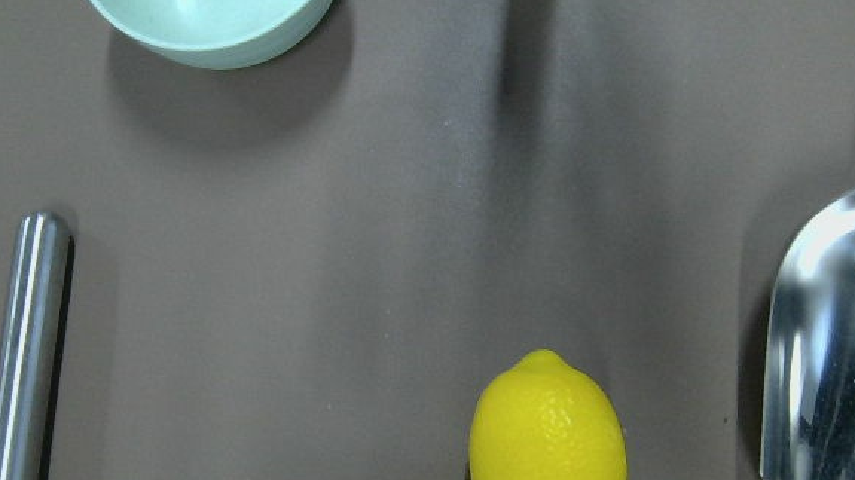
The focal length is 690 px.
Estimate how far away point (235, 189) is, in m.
0.359
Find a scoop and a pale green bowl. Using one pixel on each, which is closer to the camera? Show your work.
Scoop: pixel (820, 415), depth: about 30.6 cm
Pale green bowl: pixel (214, 21), depth: about 36.9 cm
Compare the depths: 30.6 < 36.9
Answer: scoop
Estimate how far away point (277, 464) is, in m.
0.336
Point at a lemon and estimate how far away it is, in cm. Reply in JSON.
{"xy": [547, 455], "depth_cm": 26.4}
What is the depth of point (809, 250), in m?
0.303
